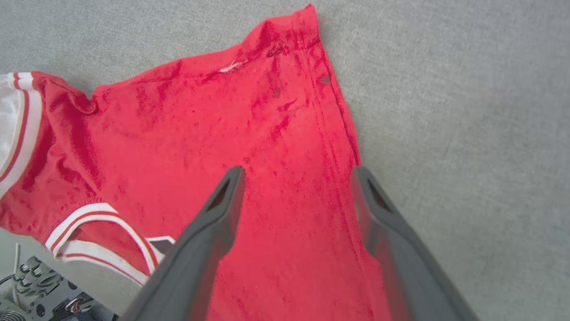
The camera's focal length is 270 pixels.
Query: Which lies at the greater depth: the garment at 251,145 or the spot at 177,278?
Result: the garment at 251,145
Query: Which is farther from the spot the photo was taken from, the spot at 460,170 or the spot at 183,219?
Result: the spot at 183,219
Query: Is the spot at 510,8 less than 40 centimetres away from where the picture was taken?
Result: yes
Query: closer one? the spot at 154,66 / the spot at 322,320
Result: the spot at 322,320
